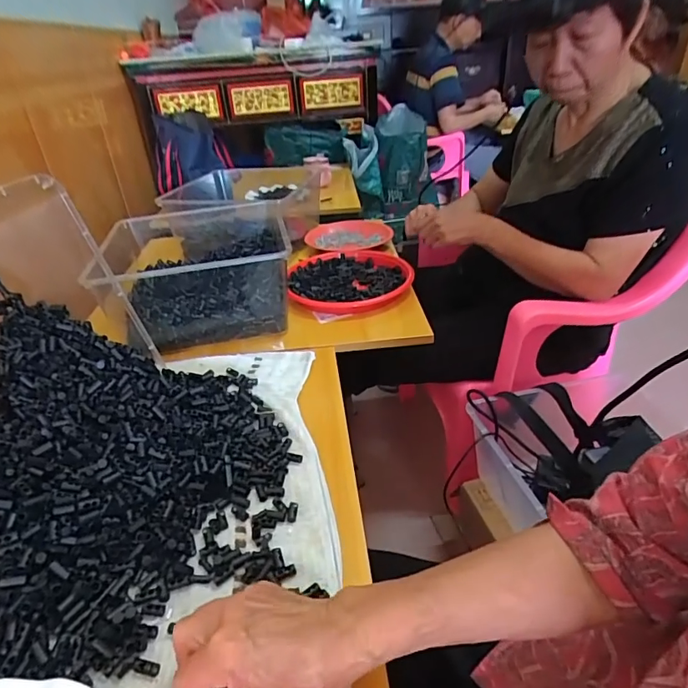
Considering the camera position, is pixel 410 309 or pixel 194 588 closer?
pixel 194 588

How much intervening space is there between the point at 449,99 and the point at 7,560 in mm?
2319

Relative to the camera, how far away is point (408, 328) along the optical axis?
847 mm

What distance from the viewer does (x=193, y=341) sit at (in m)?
0.74

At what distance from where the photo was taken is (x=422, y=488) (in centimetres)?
120.3

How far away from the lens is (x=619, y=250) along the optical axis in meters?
0.78

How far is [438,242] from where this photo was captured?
0.89 m

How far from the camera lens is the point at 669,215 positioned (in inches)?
29.74

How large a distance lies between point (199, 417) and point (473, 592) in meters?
0.36

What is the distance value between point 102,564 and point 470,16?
7.668 feet

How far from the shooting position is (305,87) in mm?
1943

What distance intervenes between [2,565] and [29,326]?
0.28 metres

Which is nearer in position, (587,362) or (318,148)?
(587,362)

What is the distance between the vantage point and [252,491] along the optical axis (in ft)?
1.62

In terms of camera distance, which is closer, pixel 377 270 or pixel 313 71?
pixel 377 270

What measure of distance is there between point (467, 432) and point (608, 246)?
42.1 centimetres

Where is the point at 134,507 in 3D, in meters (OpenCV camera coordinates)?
(-0.199, 0.155, 0.457)

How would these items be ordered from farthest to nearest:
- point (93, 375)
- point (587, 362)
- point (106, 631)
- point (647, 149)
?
point (587, 362) → point (647, 149) → point (93, 375) → point (106, 631)

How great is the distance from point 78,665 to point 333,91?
2.11m

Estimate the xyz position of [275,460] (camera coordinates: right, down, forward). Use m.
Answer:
(-0.075, 0.128, 0.526)

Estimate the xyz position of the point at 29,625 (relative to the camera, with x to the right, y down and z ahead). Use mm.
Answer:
(-245, 220, 375)

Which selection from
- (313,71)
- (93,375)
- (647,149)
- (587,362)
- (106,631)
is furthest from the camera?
(313,71)

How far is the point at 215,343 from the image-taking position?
74.4 centimetres
